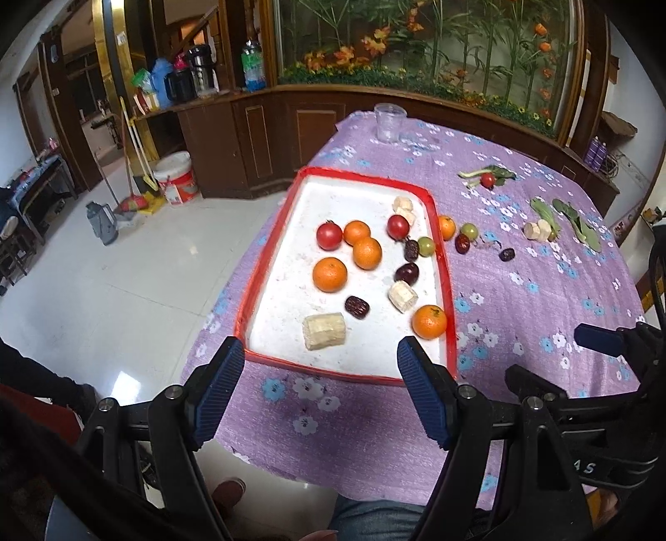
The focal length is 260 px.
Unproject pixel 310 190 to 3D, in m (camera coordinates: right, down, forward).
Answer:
(-0.015, -0.128, 0.387)

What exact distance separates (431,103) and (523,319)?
4.221ft

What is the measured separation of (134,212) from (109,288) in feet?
2.618

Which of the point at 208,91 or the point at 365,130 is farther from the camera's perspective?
the point at 208,91

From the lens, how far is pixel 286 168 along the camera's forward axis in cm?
160.7

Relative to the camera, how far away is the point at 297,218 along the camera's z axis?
34.7 centimetres

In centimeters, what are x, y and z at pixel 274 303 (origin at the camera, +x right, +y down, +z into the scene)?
(-4.7, 3.2, 26.6)

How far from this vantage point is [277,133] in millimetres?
1408

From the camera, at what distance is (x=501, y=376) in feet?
0.682

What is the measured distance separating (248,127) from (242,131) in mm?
40

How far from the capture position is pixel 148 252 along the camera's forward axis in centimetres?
141.9

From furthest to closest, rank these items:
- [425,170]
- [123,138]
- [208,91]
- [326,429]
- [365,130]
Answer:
[123,138] → [208,91] → [365,130] → [425,170] → [326,429]

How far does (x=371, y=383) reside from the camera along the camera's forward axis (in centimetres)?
20.8

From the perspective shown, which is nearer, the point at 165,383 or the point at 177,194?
the point at 165,383

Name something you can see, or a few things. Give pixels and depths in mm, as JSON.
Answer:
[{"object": "red-rimmed white tray", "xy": [267, 266], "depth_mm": 279}]

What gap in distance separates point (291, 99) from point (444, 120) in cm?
85.9

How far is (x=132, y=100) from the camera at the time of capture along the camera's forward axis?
43.98 inches

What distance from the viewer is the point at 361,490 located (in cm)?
16.3
